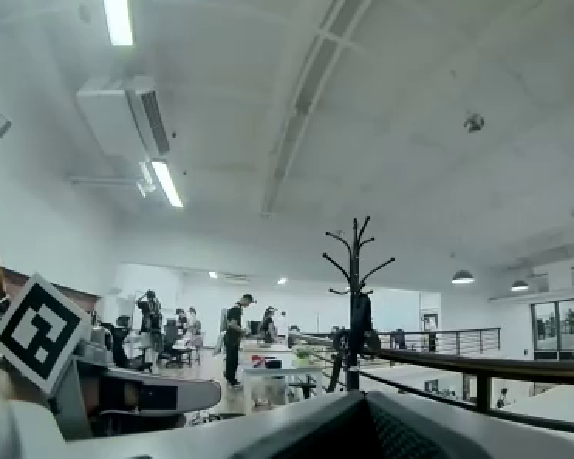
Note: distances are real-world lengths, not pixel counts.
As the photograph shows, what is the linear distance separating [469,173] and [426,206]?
1.20 metres

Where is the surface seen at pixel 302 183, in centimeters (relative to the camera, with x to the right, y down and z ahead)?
(25.8, -83.3, 429.5)

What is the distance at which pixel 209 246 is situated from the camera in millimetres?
5046

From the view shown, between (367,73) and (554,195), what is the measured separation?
4103 millimetres

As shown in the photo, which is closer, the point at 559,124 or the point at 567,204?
the point at 559,124

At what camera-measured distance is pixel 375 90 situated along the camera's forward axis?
7.854 ft

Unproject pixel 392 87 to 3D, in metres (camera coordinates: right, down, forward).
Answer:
(1.033, -1.631, 2.296)

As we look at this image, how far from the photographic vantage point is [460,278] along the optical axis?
4.04m

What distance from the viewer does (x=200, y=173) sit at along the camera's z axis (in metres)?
4.11

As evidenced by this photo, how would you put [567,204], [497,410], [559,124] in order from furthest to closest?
[567,204] → [559,124] → [497,410]

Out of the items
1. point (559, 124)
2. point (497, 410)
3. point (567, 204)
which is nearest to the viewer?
point (497, 410)

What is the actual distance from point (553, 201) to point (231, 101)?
5650 millimetres

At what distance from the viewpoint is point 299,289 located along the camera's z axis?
18.323ft

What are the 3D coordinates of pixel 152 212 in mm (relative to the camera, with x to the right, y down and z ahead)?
(-2851, -427, 5045)

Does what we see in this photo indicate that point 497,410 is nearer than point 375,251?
Yes

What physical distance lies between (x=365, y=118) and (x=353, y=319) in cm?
266.4

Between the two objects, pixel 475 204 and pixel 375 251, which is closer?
pixel 475 204

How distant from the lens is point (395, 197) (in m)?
4.17

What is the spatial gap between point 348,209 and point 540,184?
3.80 meters

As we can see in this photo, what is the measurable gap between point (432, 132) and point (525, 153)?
1544 millimetres

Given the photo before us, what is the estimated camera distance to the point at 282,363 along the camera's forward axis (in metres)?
2.18

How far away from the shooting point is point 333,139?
3.24 m

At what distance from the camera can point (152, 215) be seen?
16.524ft
